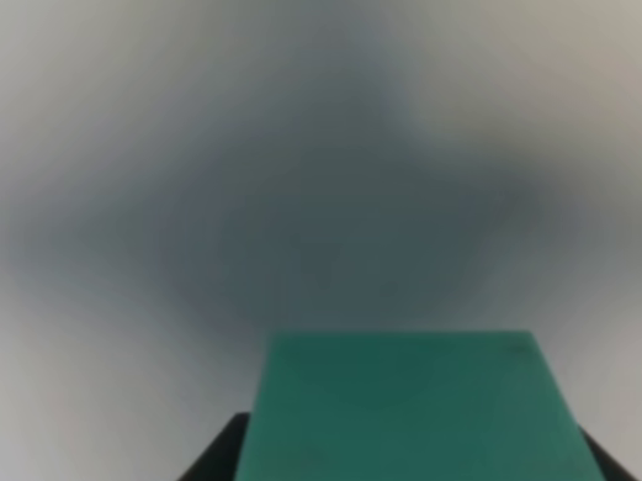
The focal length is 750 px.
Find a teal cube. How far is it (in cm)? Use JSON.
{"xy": [417, 432], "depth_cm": 9.5}
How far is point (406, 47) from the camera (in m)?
0.13
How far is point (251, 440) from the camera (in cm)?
9.3
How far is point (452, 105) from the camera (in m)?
0.13
